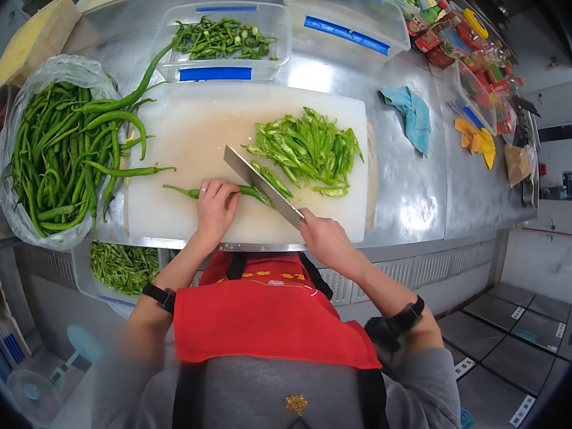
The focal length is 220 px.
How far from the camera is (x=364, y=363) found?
0.181 m

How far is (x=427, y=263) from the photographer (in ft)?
5.403

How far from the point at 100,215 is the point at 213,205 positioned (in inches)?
12.92

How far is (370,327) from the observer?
306 mm

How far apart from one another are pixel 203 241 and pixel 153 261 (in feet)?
1.506

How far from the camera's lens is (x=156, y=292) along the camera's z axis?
29.1 centimetres

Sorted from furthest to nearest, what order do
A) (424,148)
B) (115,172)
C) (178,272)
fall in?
1. (424,148)
2. (115,172)
3. (178,272)

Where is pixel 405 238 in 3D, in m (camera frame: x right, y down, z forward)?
(0.344, 0.072, 0.564)

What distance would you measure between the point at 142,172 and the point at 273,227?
0.299 meters

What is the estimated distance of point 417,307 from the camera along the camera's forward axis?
11.28 inches

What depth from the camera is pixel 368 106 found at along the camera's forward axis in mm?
504

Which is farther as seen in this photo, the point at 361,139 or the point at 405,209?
the point at 405,209

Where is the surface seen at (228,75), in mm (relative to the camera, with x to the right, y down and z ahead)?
(-115, -283, 371)

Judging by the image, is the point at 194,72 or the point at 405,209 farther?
the point at 405,209

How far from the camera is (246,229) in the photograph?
1.460 ft

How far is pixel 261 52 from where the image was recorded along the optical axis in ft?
1.408

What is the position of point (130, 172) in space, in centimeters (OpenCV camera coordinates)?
(-32.1, -8.2, 36.5)

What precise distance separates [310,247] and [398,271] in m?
1.563

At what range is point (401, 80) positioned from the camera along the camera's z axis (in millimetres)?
518

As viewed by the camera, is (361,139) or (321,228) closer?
(321,228)

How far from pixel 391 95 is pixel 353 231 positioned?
0.385 meters

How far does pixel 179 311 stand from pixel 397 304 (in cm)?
31.0

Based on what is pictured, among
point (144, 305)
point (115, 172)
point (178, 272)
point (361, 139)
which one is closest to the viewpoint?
point (144, 305)
